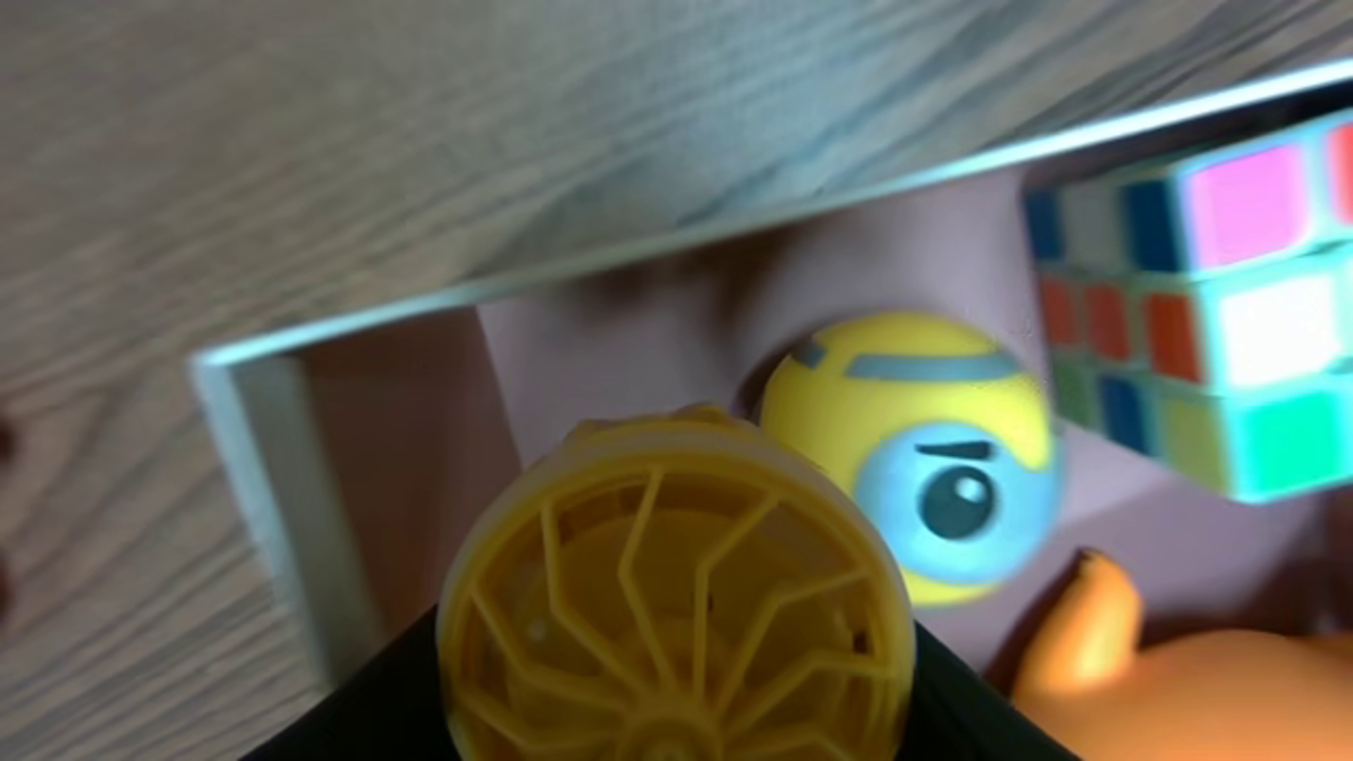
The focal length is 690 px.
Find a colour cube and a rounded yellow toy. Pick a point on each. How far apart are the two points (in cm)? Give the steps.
Colour cube: at (1191, 244), depth ≈ 10.2 cm
Rounded yellow toy: at (673, 614), depth ≈ 6.8 cm
Gap across the image ≈ 8.9 cm
Depth gap = 10.2 - 6.8 = 3.4 cm
Distance = √(gap across the image² + depth gap²) = √(8.9² + 3.4²) = 9.5 cm
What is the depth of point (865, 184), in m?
0.16
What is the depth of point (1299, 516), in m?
0.16
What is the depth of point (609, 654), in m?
0.07
